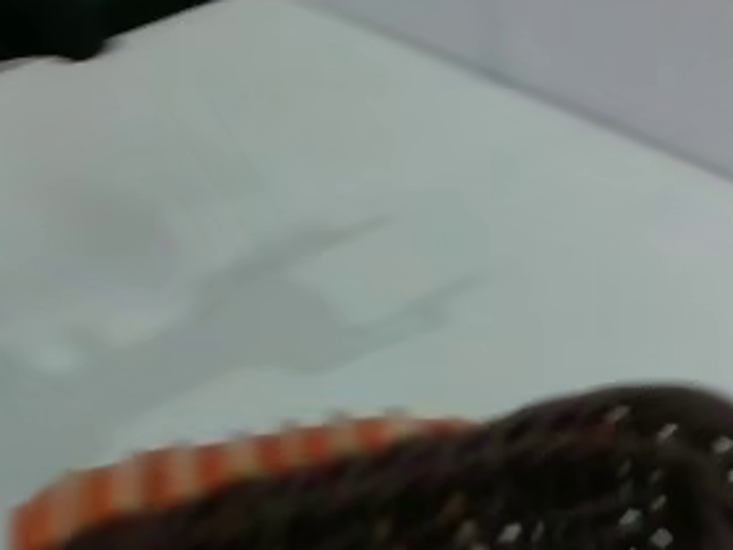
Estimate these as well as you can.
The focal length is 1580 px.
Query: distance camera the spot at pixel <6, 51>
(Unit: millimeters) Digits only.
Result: 446
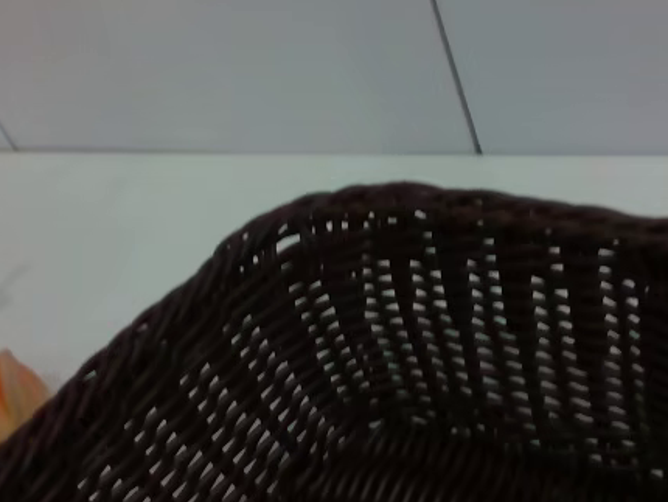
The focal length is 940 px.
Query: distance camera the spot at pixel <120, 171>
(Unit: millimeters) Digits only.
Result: 621
